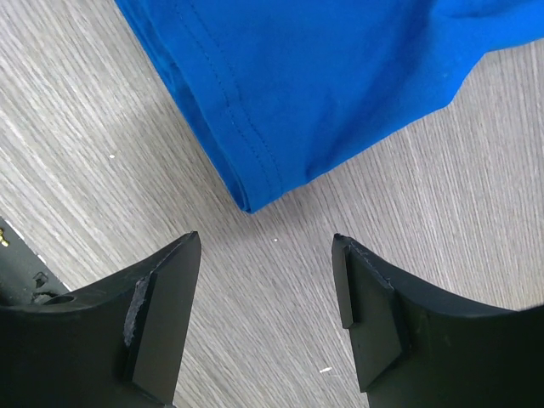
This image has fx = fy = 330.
Distance the end effector must still advance to come level with the blue cloth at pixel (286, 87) in cm? No need to be exact.

around 6 cm

